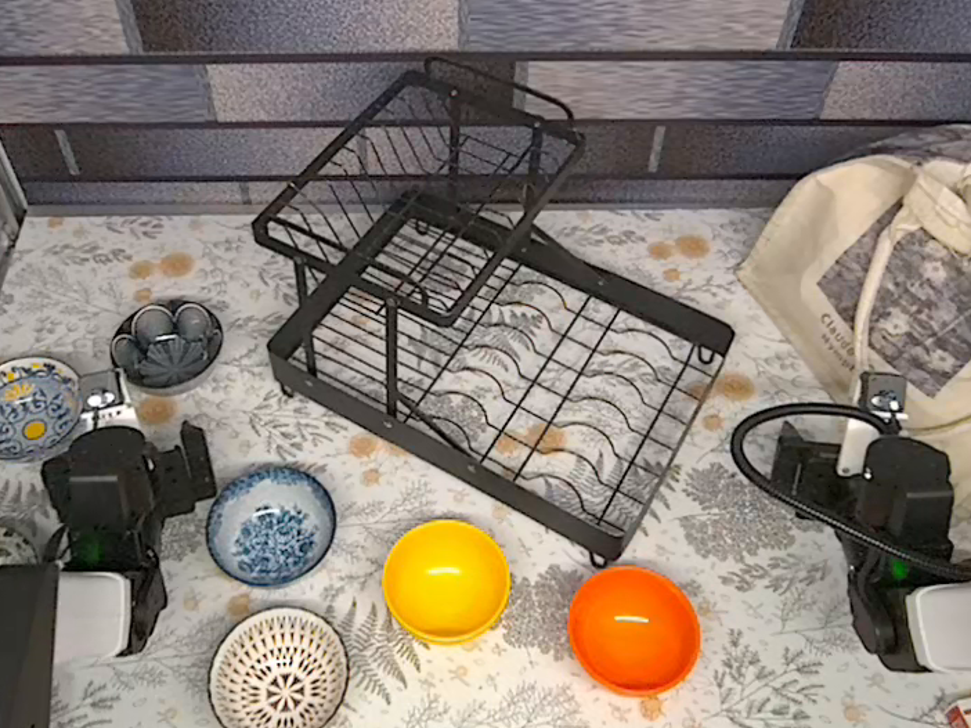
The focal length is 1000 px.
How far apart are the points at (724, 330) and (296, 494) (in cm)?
46.6
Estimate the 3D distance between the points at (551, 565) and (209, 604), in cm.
31.8
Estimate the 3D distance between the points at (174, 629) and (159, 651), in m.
0.022
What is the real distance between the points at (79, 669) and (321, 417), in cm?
32.4
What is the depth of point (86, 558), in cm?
74.8
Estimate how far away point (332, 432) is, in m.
1.038
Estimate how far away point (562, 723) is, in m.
0.852
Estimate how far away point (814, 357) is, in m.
1.084
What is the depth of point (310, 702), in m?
0.847
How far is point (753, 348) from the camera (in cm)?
111.3
